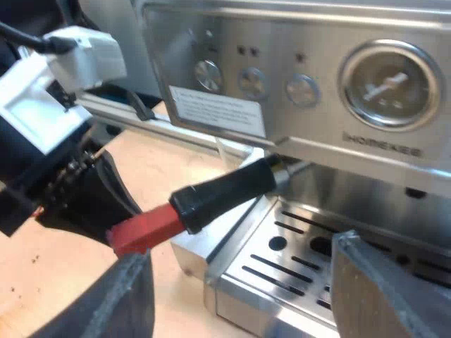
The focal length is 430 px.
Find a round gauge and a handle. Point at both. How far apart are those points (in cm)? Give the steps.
Round gauge: at (387, 84), depth ≈ 19.3 cm
Handle: at (225, 186), depth ≈ 36.1 cm
Offset in the image plane ≈ 9.0 cm
Depth offset = 36.1 - 19.3 = 16.8 cm
Total distance = √(offset in the image plane² + depth offset²) = √(9.0² + 16.8²) = 19.1 cm
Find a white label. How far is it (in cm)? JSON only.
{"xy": [218, 109], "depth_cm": 26.8}
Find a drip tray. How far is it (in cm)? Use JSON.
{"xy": [296, 243], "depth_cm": 42.5}
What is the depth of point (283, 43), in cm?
21.2
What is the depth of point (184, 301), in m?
0.466
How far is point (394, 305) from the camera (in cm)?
7.7
